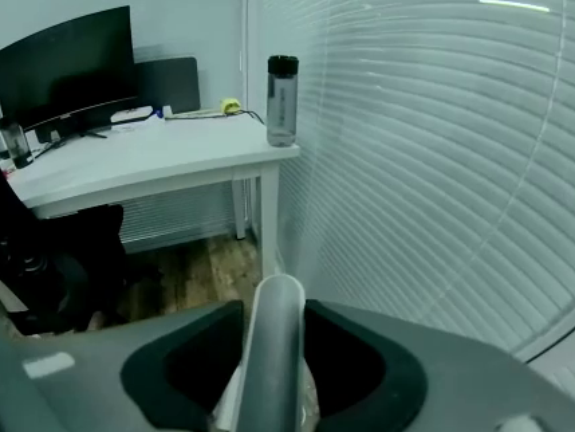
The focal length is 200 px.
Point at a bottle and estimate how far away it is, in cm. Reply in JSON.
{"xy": [280, 66], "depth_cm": 39.9}
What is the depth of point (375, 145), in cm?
36.3
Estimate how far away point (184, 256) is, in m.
1.173
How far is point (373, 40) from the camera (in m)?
0.295
